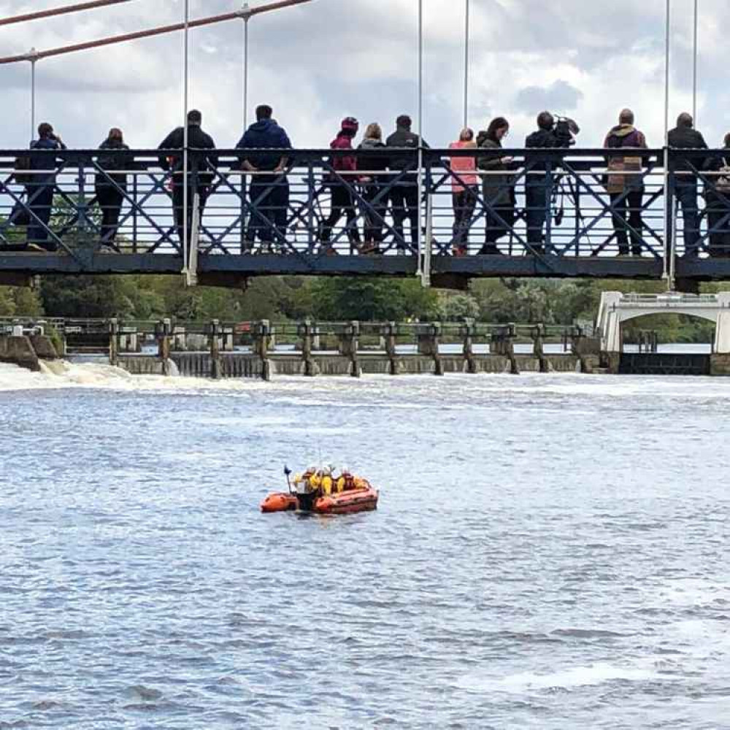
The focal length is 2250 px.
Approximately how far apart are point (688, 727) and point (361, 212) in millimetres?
15303

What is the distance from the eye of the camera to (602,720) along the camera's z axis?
19750 mm

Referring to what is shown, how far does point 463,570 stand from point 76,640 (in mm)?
6959

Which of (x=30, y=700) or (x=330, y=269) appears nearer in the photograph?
(x=30, y=700)

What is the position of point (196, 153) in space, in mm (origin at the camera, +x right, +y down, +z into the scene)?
(-2491, -3115, 33219)

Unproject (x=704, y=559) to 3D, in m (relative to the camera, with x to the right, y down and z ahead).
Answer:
(4.47, 2.56, 29.67)

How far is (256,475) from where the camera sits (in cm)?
4309

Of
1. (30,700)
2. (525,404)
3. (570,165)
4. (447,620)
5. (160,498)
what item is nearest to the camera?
(30,700)

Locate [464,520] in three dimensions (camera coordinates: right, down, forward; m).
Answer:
(1.54, 2.39, 34.78)

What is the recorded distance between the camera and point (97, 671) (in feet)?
70.5

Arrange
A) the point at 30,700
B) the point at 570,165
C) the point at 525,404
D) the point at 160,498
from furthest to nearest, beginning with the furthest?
the point at 525,404
the point at 160,498
the point at 570,165
the point at 30,700

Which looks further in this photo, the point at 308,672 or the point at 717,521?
the point at 717,521

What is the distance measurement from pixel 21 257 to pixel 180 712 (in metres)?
16.3

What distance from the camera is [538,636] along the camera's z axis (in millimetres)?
23594

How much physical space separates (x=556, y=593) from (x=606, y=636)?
2.91 m

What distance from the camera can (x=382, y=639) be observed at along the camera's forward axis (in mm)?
23344

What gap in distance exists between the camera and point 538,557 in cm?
2989

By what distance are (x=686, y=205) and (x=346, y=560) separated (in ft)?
23.9

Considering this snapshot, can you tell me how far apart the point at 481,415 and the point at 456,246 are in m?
36.6

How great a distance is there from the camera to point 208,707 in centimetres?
2000

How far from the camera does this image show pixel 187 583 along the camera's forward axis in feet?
88.8

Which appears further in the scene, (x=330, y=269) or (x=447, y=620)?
(x=330, y=269)

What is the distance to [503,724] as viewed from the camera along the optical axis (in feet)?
64.2
